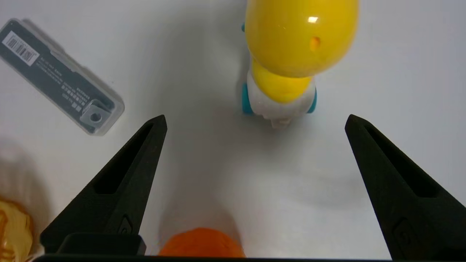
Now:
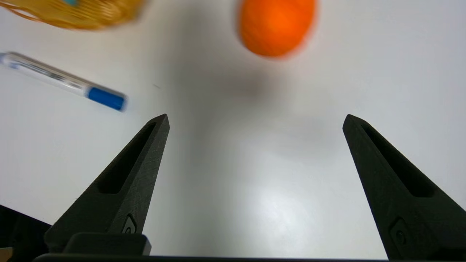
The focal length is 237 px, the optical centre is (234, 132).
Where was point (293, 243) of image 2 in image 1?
out of view
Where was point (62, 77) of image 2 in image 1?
out of view
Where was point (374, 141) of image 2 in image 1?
on the gripper
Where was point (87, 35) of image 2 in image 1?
out of view
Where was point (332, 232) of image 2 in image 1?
out of view
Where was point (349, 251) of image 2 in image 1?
out of view
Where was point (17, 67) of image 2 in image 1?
out of view
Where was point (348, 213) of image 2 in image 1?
out of view
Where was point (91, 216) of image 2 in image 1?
on the gripper
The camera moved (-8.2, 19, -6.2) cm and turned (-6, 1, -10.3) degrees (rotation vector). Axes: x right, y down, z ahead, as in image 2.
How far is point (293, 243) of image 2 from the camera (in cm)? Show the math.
Match in image 1: out of view, so can't triangulate
Depth ≈ 27.1 cm
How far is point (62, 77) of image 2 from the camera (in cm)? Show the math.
Match in image 1: out of view, so can't triangulate
Depth ≈ 27.0 cm
